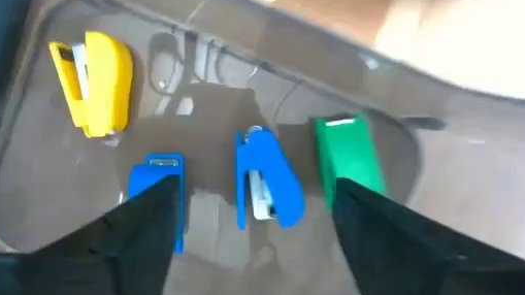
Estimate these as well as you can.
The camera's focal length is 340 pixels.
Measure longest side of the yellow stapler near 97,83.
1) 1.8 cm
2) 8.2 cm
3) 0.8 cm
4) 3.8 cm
4)
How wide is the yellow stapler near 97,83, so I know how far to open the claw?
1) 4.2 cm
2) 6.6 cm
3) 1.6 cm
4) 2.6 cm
4)
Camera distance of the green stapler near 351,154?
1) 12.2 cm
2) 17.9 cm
1)
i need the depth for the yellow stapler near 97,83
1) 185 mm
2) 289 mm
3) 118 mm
3)
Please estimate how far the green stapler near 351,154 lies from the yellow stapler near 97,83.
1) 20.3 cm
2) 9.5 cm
2)
